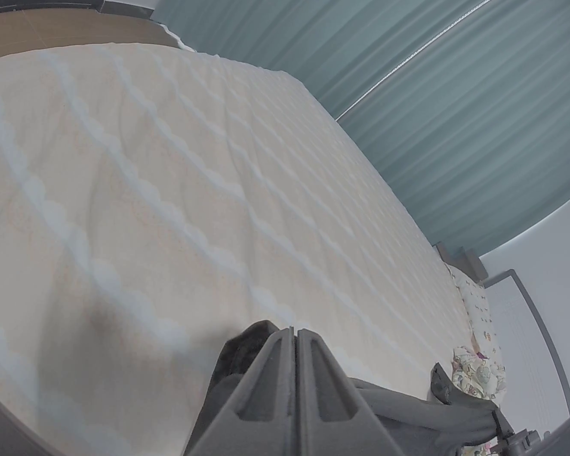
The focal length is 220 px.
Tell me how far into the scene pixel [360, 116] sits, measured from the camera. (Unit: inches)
Around 51.4 in.

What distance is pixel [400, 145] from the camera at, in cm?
Around 133.2 cm.

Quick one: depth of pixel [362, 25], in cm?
Around 99.8 cm.

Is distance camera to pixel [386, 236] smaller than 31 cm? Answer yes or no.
No.

